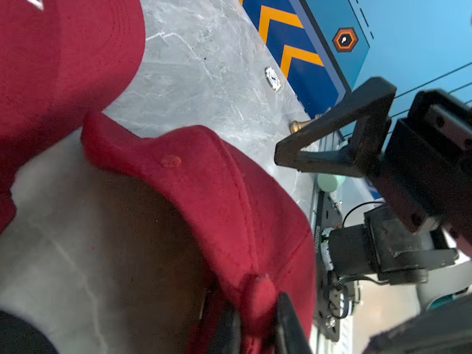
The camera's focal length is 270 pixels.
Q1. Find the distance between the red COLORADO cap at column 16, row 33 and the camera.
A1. 4 inches.

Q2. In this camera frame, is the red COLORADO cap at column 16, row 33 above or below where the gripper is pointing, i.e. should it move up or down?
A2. Up.

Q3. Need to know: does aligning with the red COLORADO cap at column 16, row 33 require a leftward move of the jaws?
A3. Yes.

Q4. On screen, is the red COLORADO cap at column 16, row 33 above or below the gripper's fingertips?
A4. Above.

